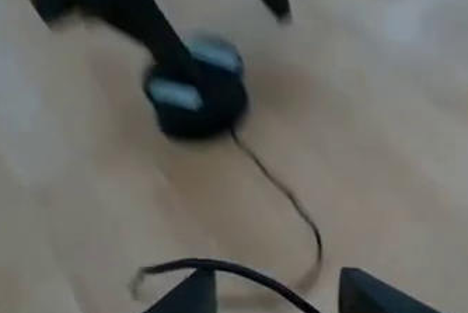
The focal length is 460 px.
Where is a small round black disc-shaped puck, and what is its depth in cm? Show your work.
Location: (201, 108)
Endpoints: (155, 110), (242, 73)
Size in the image = √((242 − 155)² + (110 − 73)²) = 95 px
Actual size ≈ 6.3 cm
Distance = focal length × actual size ÷ size in the image = 460 × 6.3 ÷ 95 = 30.5 cm
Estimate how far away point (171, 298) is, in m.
0.086
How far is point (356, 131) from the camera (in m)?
0.308
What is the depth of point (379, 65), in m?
0.333
